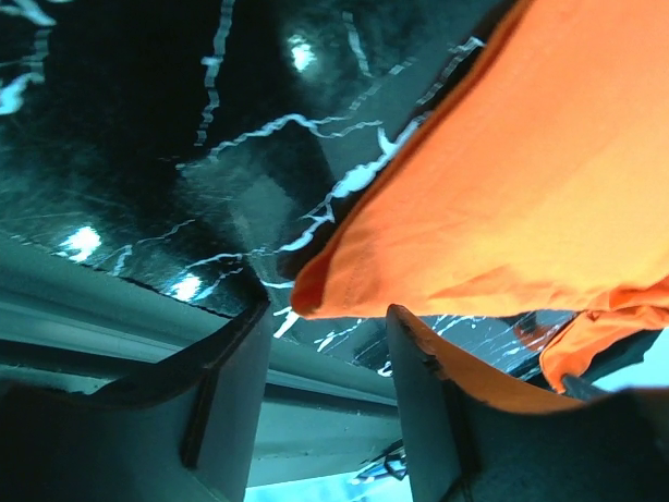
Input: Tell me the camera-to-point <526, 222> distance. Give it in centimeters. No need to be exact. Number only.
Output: 18
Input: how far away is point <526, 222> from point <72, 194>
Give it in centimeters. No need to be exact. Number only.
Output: 16
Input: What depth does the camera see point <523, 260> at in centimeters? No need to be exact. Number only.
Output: 21
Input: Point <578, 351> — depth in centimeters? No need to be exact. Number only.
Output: 42
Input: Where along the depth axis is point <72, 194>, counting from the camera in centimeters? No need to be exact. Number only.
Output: 9
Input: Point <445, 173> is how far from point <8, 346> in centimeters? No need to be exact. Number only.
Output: 13
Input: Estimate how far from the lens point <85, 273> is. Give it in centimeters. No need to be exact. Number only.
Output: 11
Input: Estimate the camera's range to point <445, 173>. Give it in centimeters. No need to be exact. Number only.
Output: 13
